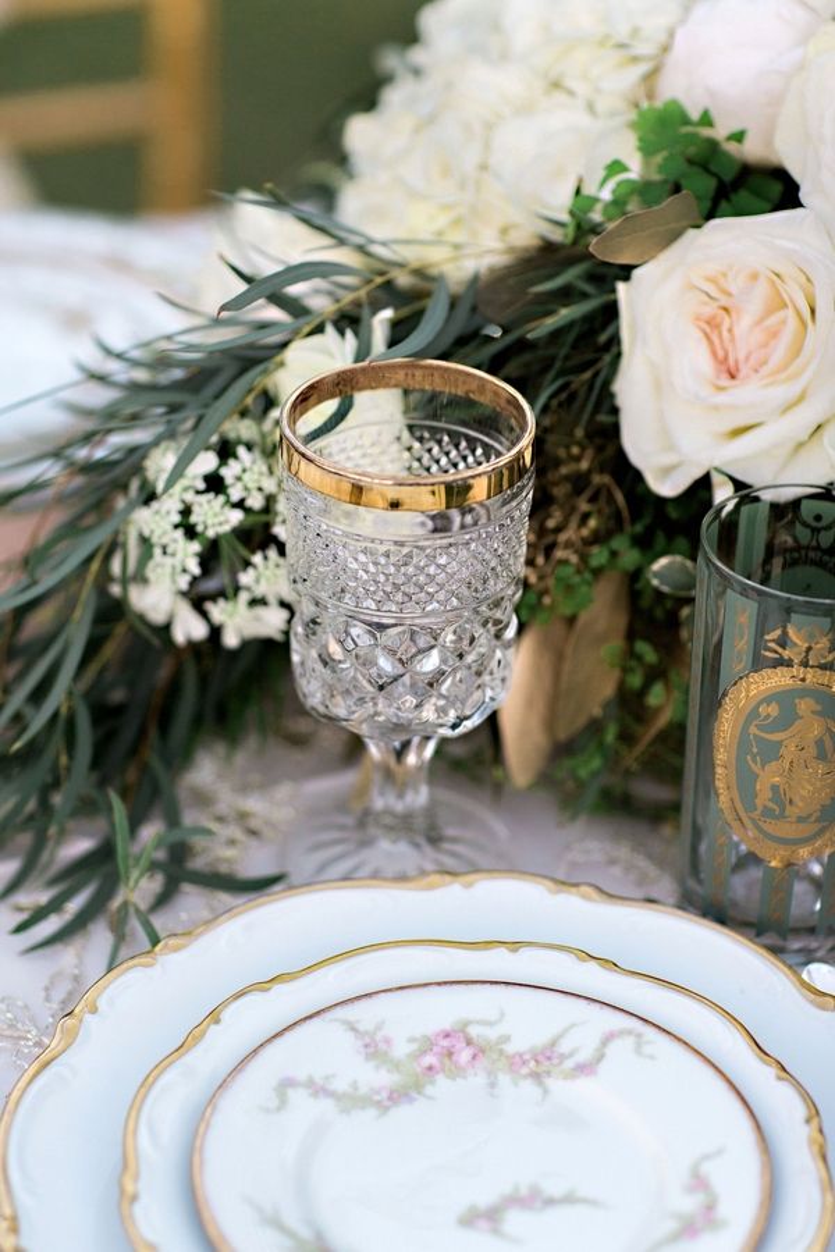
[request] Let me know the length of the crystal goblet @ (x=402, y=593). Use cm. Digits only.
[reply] 15.1
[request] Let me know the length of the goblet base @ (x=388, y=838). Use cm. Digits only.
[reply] 7.3
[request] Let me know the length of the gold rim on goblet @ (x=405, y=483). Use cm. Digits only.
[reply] 6.9
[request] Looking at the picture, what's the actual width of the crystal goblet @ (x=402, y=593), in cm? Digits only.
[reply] 6.5
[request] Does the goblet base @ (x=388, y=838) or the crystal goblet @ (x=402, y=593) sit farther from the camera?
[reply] goblet base
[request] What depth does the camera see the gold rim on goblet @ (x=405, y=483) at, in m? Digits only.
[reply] 0.630
